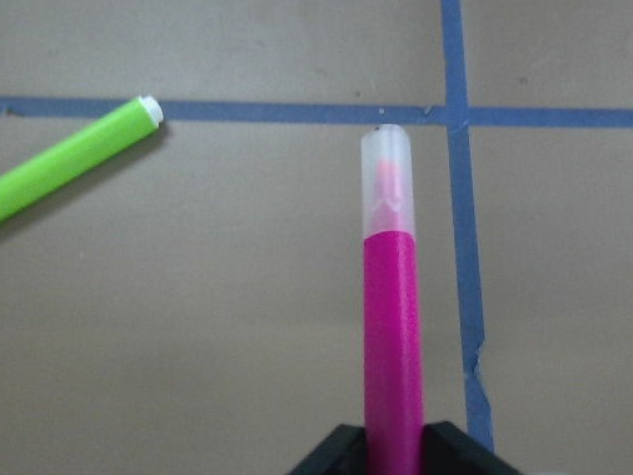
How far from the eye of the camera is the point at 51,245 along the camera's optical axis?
0.250 meters

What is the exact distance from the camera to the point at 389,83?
10.68 inches

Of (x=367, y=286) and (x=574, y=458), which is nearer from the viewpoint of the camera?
(x=367, y=286)

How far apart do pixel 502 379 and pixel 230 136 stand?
15.7cm

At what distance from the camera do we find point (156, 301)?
0.241 m

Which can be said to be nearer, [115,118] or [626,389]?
[626,389]

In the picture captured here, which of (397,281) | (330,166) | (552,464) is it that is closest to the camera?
(397,281)

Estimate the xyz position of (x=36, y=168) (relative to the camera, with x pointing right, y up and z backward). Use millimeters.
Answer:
(-116, 29, -247)

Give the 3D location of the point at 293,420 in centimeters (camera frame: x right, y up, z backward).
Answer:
(-0.9, -7.1, -22.5)

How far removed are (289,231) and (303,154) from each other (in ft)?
0.122

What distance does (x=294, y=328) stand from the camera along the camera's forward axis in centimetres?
23.6

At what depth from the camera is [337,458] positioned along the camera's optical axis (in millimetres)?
129

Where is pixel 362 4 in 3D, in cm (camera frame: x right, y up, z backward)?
(2.3, 11.6, -28.6)

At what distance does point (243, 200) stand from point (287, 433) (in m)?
0.099

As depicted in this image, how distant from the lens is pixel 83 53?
0.281 m

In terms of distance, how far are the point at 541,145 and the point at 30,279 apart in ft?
0.749

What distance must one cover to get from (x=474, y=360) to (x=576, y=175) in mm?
97

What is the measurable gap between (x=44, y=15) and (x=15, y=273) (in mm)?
129

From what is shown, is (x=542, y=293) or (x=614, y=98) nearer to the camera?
(x=542, y=293)

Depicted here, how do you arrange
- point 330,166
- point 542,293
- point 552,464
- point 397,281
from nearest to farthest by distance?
point 397,281
point 552,464
point 542,293
point 330,166

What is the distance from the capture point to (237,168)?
0.259 m

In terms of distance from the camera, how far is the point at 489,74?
0.271 m

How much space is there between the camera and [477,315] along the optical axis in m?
0.236
